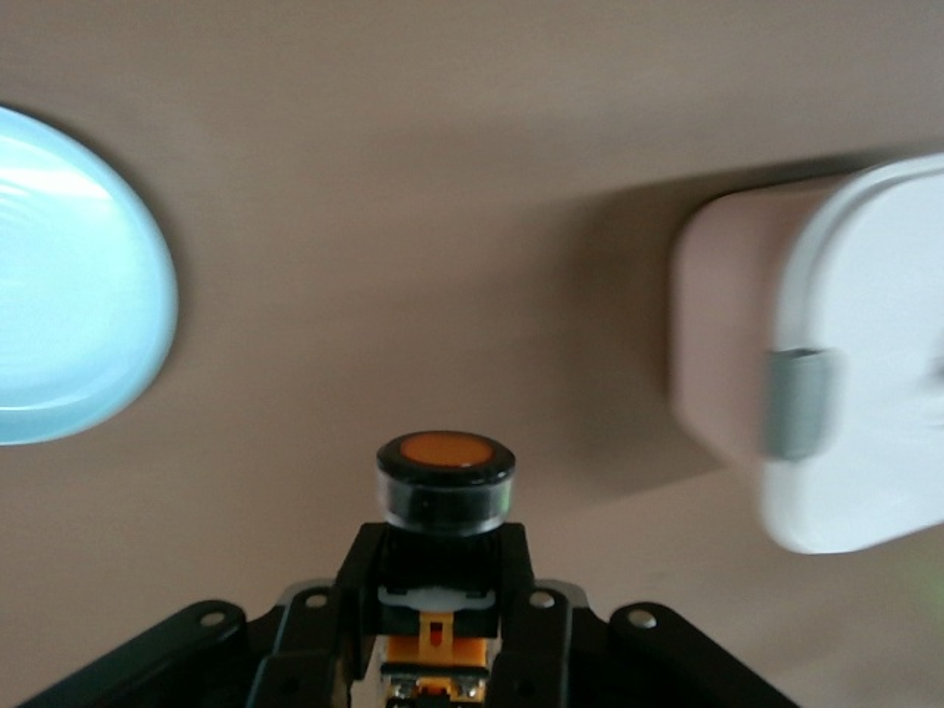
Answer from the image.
The switch — how wide is it in reality (m)?
0.032 meters
Quick one: depth of the switch (m)?
0.129 meters
